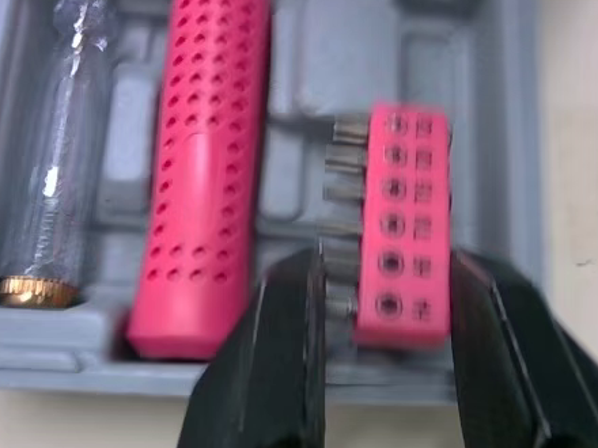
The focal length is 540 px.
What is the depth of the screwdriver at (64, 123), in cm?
10.8
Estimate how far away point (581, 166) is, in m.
0.133
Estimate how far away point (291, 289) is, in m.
0.074
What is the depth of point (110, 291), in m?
0.108
